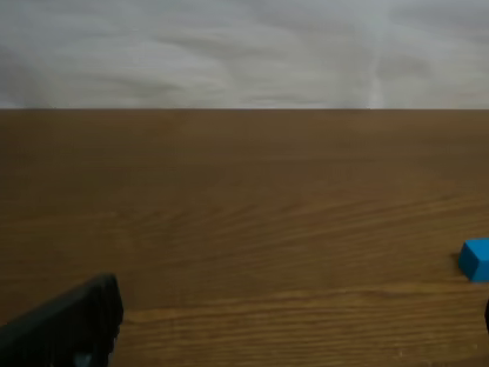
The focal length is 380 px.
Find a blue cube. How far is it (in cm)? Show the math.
Position in the image: (481, 259)
Opposite edges: (481, 238), (481, 281)
Apparent size = 281 - 238 = 43 px
Real size: about 3.9 cm
Depth = focal length * real size / apparent size = 380 * 3.9 / 43 = 34.5 cm
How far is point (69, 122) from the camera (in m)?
0.552
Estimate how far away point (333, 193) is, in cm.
45.0
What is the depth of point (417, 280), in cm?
34.3
